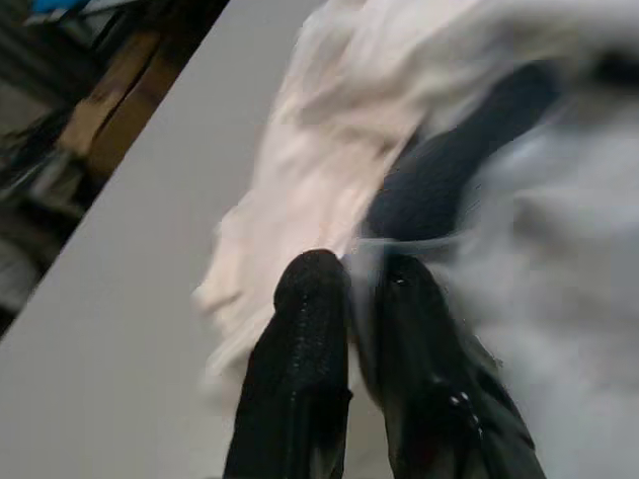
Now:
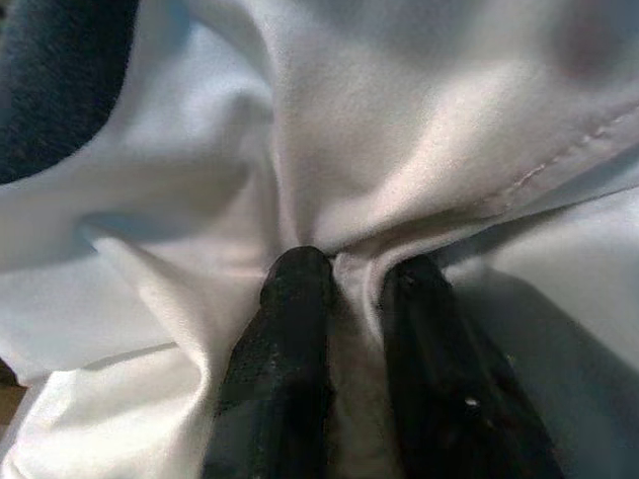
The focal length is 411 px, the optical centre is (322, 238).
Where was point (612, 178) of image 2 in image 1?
out of view
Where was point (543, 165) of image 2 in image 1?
out of view
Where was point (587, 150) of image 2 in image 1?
out of view
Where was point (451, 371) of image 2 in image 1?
on the gripper
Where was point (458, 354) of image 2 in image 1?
on the gripper
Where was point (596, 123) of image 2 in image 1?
out of view
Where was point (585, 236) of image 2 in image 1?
out of view
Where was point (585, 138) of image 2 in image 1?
out of view
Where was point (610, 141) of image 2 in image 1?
out of view
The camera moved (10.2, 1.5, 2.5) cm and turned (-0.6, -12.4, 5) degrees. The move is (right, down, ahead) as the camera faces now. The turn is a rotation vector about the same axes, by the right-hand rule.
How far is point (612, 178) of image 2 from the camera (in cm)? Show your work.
Match in image 1: out of view, so can't triangulate
Estimated depth ≈ 7.0 cm
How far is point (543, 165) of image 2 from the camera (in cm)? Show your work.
Match in image 1: out of view, so can't triangulate
Estimated depth ≈ 6.9 cm
